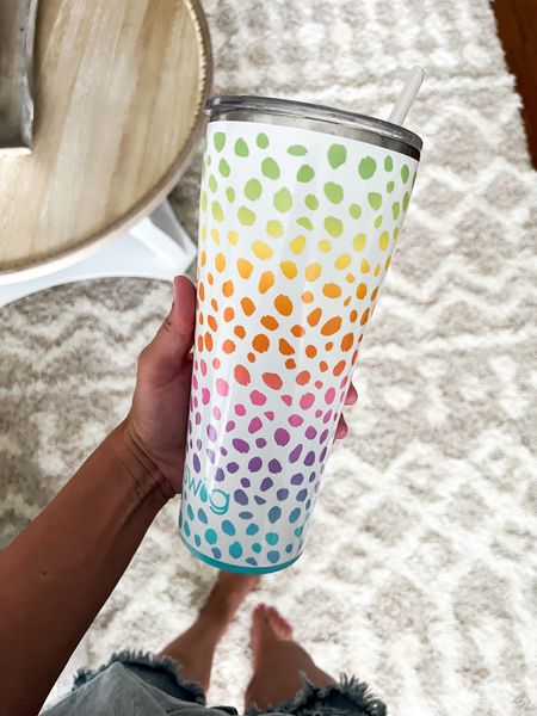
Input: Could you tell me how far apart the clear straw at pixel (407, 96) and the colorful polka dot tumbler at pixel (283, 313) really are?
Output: 0.124 m.
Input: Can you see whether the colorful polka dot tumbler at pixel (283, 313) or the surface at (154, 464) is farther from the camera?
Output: The surface at (154, 464).
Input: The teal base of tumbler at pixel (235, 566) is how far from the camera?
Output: 0.583 m.
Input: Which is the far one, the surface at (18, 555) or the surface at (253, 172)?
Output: The surface at (18, 555).
